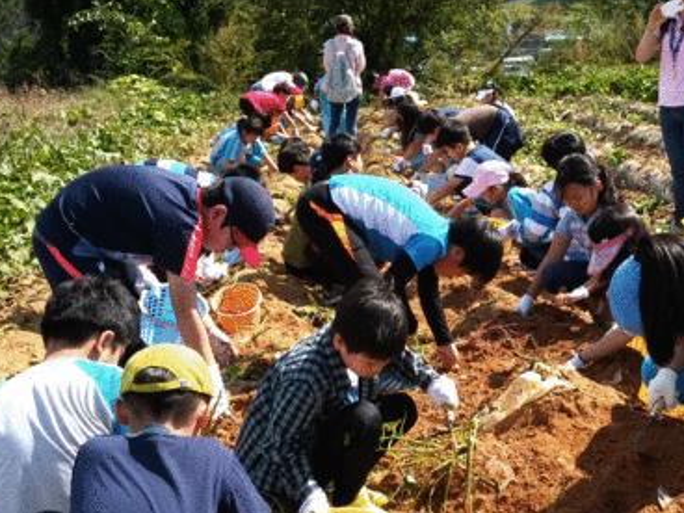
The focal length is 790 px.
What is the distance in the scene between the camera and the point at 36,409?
2032mm

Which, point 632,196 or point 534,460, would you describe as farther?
point 632,196

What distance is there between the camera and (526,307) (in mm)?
4370

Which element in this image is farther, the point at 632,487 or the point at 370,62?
the point at 370,62

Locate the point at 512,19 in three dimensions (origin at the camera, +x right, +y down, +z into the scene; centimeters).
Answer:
(387, -540, 1764)

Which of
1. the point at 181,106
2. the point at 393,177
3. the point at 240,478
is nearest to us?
the point at 240,478

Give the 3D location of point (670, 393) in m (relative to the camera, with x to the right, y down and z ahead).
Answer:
(1.23, 0.51, 2.91)

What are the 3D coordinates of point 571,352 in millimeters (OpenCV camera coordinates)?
(1173, 489, 3971)

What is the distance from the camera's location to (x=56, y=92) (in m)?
12.8

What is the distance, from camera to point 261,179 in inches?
211

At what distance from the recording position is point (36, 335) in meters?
4.45

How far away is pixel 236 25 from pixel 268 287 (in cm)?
1242

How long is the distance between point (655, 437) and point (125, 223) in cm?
223

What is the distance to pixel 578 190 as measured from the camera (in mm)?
4012

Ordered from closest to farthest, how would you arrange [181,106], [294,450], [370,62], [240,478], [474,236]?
[240,478] < [294,450] < [474,236] < [181,106] < [370,62]

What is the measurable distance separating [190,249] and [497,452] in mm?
1407

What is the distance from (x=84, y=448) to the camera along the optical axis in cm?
178

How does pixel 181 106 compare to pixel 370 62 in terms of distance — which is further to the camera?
pixel 370 62

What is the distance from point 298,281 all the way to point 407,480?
2503 millimetres

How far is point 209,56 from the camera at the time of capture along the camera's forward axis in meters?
15.0

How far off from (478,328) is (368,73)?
12.0 meters

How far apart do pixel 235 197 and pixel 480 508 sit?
4.70 ft

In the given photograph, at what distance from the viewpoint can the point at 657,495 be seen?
9.11 ft
